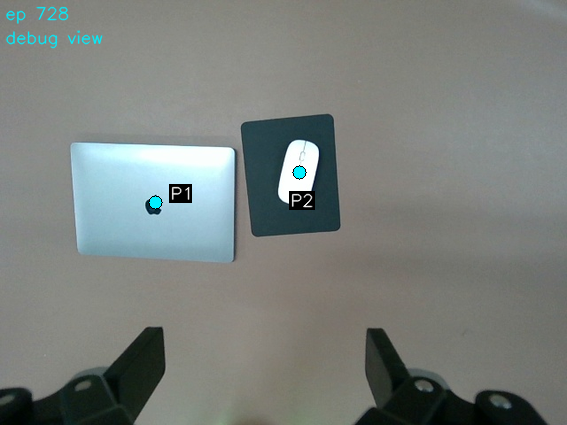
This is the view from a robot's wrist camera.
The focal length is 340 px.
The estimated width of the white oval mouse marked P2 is 58 mm.
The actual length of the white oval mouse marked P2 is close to 112 mm.
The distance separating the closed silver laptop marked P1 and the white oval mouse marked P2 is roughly 271 mm.
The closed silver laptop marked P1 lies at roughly 631 mm from the camera.
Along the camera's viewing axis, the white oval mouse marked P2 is 594 mm out.
